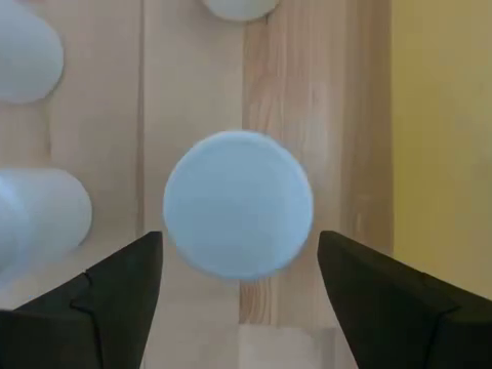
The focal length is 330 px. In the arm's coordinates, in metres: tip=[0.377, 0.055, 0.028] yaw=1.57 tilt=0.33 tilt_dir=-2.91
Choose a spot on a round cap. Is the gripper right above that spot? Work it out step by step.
Round cap: at (237, 198)
Where the gripper would land: (242, 242)
Gap right in the picture ≈ -0.001 m
Gap up in the picture ≈ 0.017 m
Picture right, in the arm's axes = (cos(yaw), sin(yaw)) = (cos(1.57), sin(1.57)) = (0.001, 1.000)
Picture up, in the arm's axes = (-sin(yaw), cos(yaw)) = (-1.000, 0.001)
Move = gap right × picture right + gap up × picture up = -0.001 × (0.001, 1.000) + 0.017 × (-1.000, 0.001) = (-0.017, -0.001) m
New position = tip + move = (0.377, 0.055) + (-0.017, -0.001) = (0.360, 0.054) m
Distance to move = √((-0.017)² + (-0.001)²) = 0.017 m
Lined up (within 0.02 m)? 0.017 < 0.02, so yes
